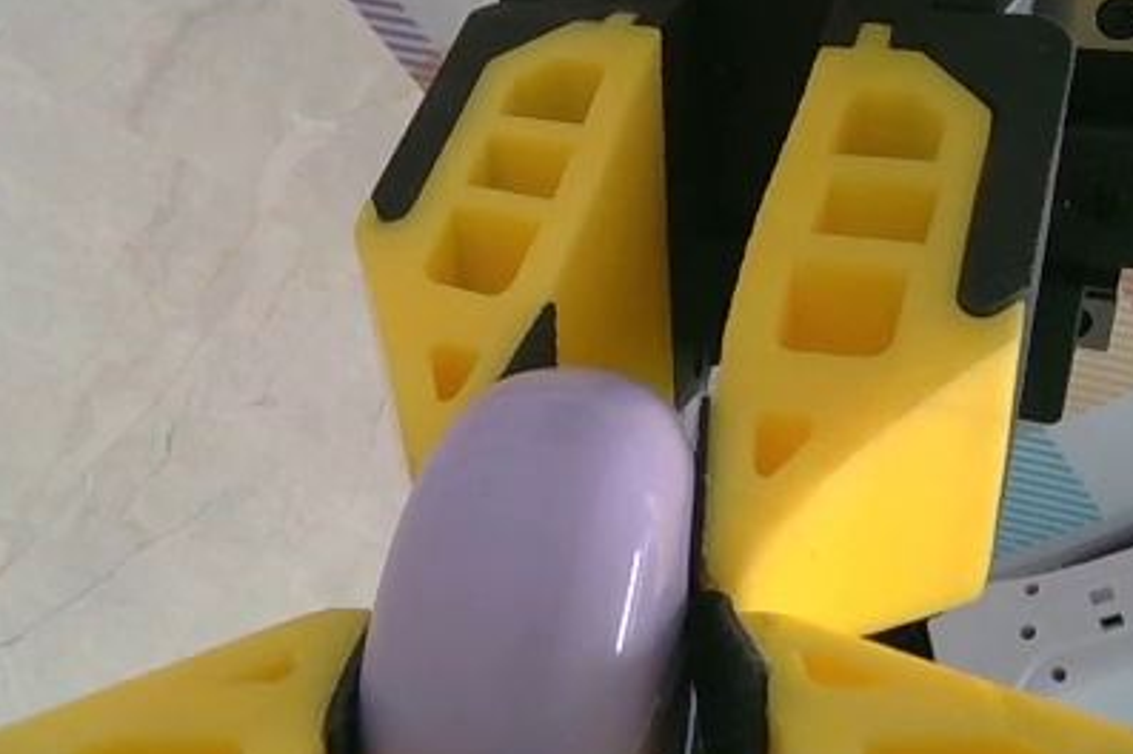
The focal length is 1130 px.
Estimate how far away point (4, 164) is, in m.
0.382
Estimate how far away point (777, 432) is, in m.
0.095
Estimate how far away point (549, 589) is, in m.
0.074
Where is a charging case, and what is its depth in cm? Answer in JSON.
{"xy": [535, 592], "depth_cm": 7.4}
